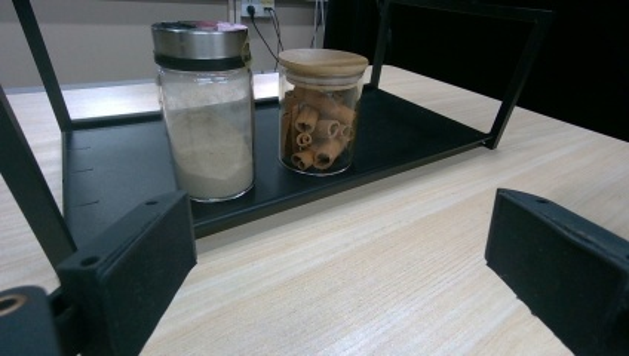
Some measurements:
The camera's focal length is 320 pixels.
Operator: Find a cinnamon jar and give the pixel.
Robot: (319, 111)
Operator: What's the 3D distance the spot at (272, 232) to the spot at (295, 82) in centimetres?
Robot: 13.3
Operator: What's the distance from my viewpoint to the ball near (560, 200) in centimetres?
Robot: ball not found
